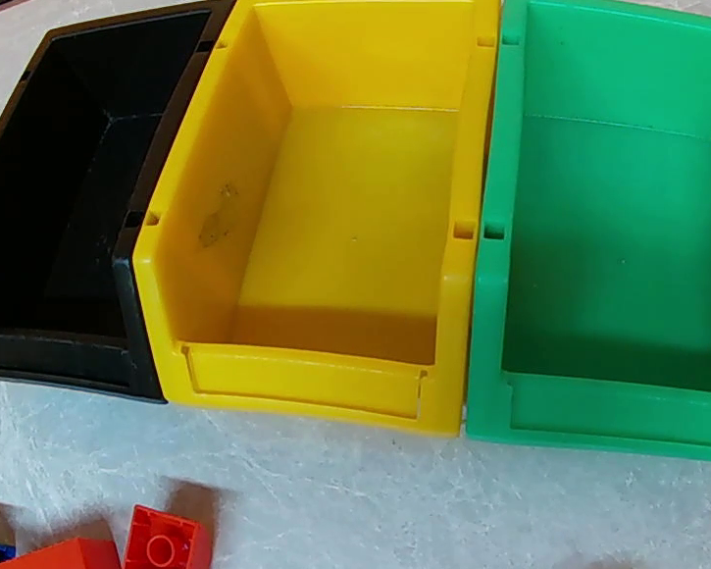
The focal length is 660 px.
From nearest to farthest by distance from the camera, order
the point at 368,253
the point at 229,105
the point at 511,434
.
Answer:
the point at 511,434, the point at 229,105, the point at 368,253

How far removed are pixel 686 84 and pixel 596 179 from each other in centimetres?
6.4

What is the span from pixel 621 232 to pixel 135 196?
0.681 feet

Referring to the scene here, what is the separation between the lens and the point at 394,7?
0.267m

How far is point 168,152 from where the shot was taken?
0.250 m

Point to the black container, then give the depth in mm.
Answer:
(46, 355), 270 mm

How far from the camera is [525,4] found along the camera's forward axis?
24.9 centimetres

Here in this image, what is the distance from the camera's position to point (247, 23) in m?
0.277

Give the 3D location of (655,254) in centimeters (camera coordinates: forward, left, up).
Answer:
(27.4, -13.3, 1.6)

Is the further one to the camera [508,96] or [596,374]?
[596,374]

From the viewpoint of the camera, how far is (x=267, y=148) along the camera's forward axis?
31.6 centimetres

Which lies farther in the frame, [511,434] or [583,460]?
[583,460]

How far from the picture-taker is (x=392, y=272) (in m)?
0.292

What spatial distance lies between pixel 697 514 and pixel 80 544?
0.257 metres

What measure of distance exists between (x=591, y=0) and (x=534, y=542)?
22.4 centimetres

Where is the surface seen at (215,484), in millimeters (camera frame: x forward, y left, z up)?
(272, 62, -84)

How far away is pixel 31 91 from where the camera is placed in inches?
11.78

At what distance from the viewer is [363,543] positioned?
250 mm
